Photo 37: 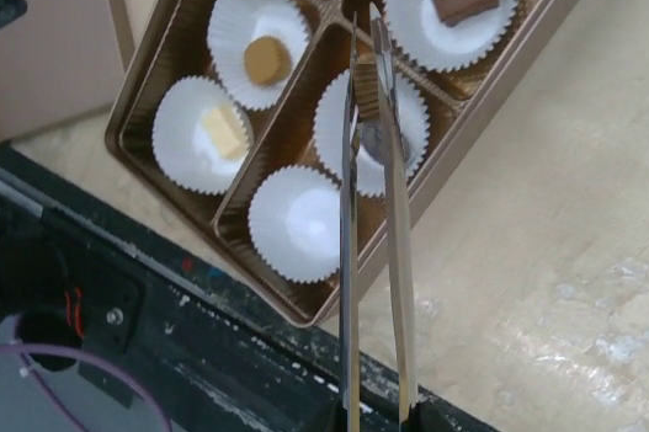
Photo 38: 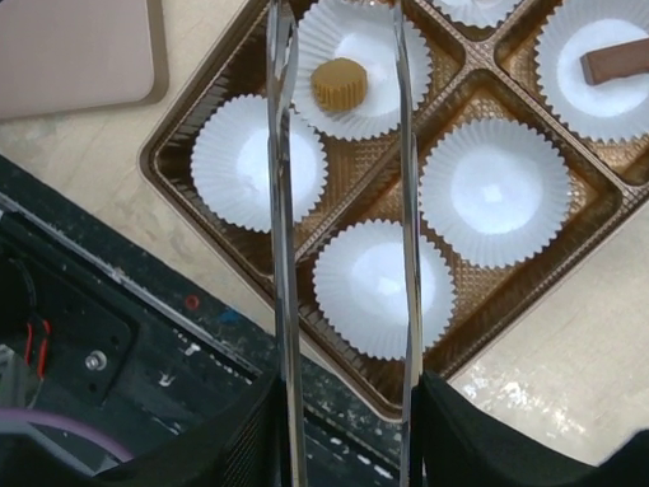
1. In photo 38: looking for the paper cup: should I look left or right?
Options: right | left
right
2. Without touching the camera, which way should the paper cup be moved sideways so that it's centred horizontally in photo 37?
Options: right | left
left
